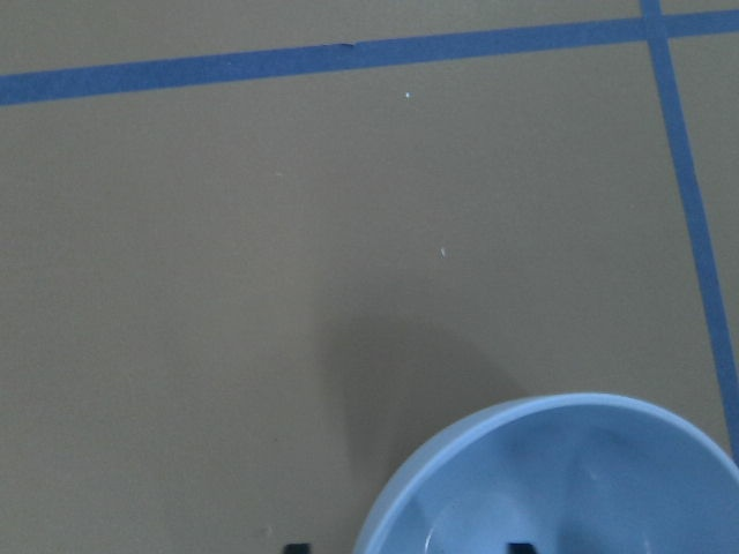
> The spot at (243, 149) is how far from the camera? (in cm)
Around 19.0 cm.
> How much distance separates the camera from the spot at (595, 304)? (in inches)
8.5 in from the camera.
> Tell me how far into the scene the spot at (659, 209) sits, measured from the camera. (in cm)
The camera is 22.3 cm from the spot at (659, 209).
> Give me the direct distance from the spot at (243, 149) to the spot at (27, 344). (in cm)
I'd say 9.6 cm.
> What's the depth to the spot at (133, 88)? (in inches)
7.2 in from the camera.
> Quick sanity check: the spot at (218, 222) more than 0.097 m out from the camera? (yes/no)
yes
